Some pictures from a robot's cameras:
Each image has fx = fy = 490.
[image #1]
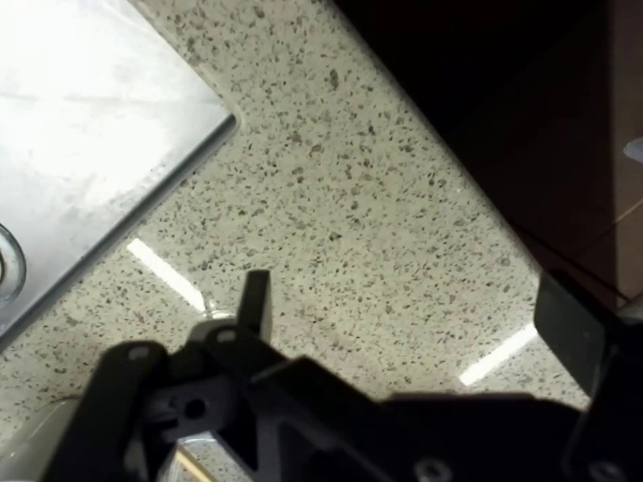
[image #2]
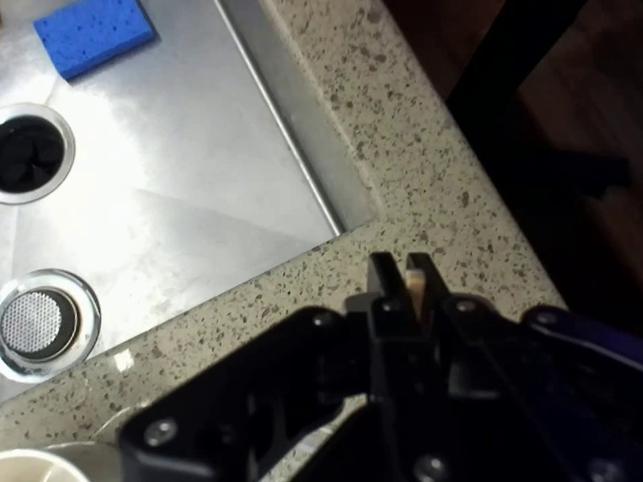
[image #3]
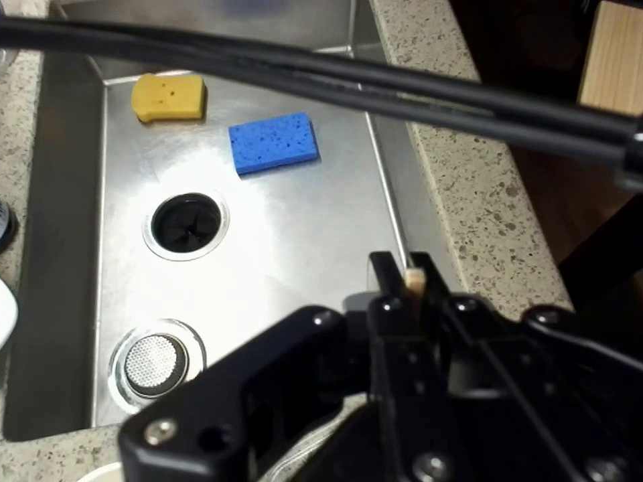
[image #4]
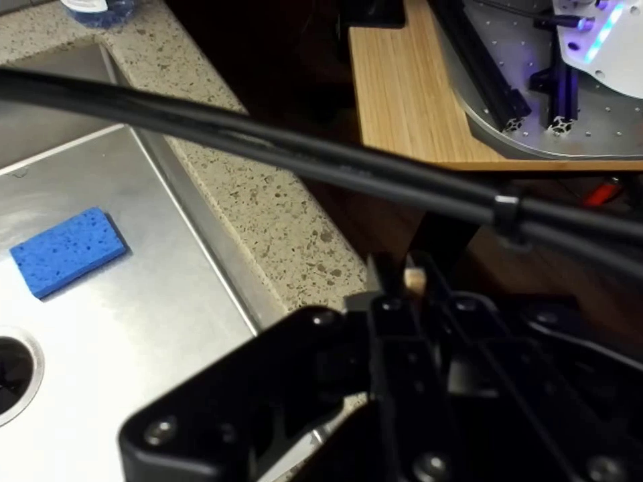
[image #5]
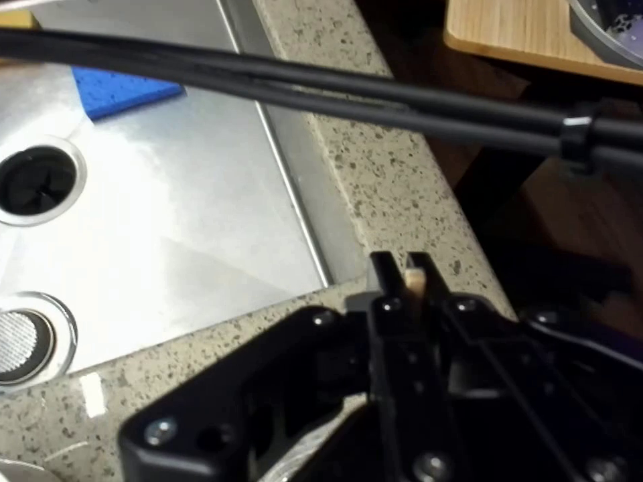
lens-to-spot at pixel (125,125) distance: 57.5 centimetres
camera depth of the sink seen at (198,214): 53.9 centimetres
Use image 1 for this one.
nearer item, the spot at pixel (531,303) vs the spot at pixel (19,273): the spot at pixel (531,303)
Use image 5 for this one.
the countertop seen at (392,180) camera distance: 39.5 centimetres
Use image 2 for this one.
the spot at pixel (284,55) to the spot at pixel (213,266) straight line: 22.1 centimetres
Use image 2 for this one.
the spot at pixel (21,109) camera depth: 53.7 centimetres
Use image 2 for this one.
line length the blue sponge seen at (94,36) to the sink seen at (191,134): 15.2 centimetres
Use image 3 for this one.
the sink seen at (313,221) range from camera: 63.4 centimetres
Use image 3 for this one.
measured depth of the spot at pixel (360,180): 65.5 centimetres
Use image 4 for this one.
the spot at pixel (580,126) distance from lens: 60.5 centimetres
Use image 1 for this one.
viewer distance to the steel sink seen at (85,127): 45.2 centimetres
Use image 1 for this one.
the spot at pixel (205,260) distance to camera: 34.3 centimetres
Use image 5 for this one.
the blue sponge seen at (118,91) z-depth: 56.8 centimetres
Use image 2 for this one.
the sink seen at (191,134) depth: 53.8 centimetres
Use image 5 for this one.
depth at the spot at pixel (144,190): 54.6 centimetres
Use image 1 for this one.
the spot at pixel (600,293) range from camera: 49.4 centimetres
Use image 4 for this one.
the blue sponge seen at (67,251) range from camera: 57.8 centimetres
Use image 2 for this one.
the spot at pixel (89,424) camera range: 32.3 centimetres
